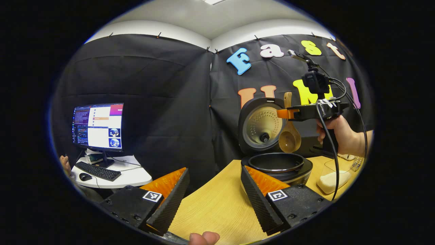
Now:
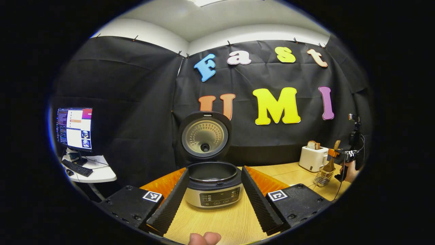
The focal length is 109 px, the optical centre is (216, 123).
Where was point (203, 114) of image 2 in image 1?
[266, 100]
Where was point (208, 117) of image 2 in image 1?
[271, 103]
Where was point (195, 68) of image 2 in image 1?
[228, 62]
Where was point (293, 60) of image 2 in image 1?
[320, 52]
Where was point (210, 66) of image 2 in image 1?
[244, 59]
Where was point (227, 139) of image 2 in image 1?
[285, 128]
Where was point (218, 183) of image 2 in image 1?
[294, 171]
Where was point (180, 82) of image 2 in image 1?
[215, 77]
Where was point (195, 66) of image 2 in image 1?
[228, 60]
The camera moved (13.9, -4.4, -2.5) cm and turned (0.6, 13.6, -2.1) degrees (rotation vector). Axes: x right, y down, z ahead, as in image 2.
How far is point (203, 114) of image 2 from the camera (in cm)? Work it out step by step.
Same point in image 1: (266, 100)
Lens distortion: too large to triangulate
Depth by eye ≈ 39.8 cm
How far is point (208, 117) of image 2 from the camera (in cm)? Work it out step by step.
Same point in image 1: (271, 103)
Lens distortion: too large to triangulate
Depth by eye ≈ 41.0 cm
